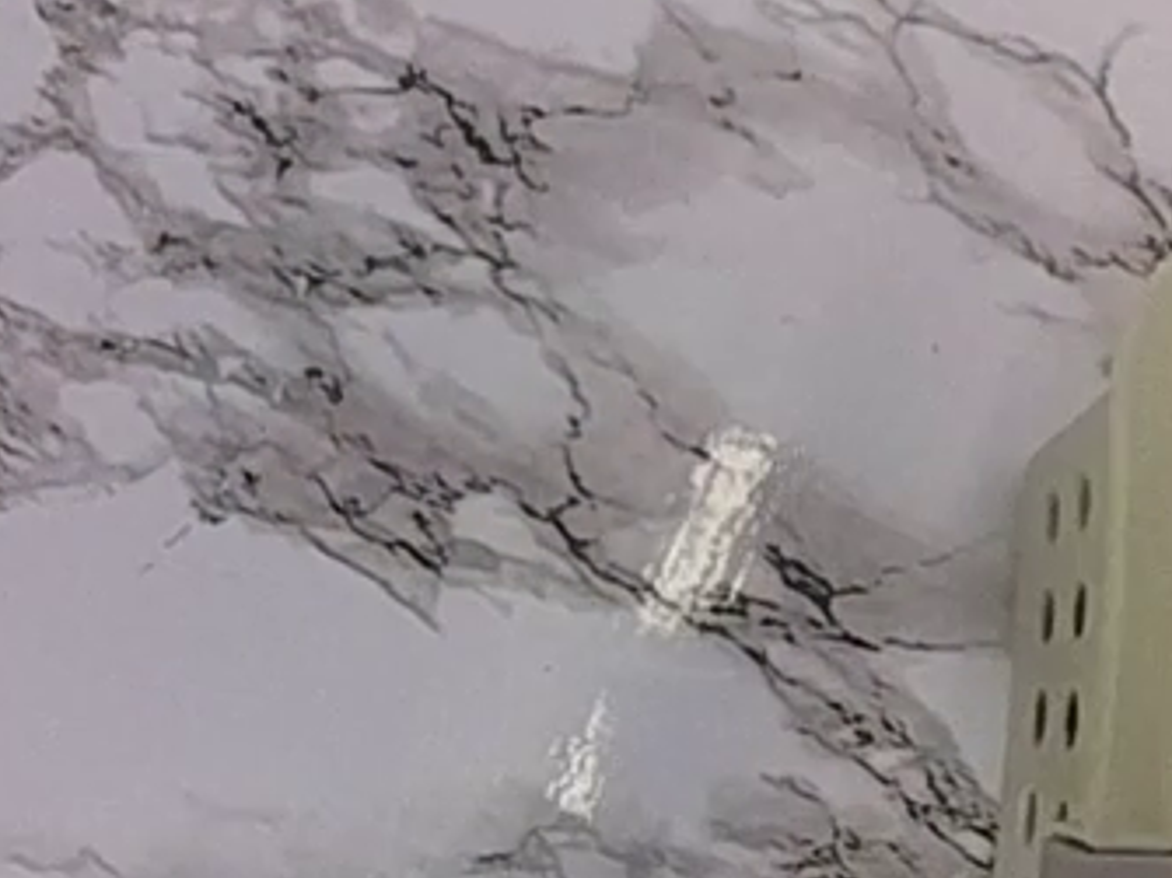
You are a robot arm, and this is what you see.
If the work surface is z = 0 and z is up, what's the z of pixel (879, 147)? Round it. 0.00 m
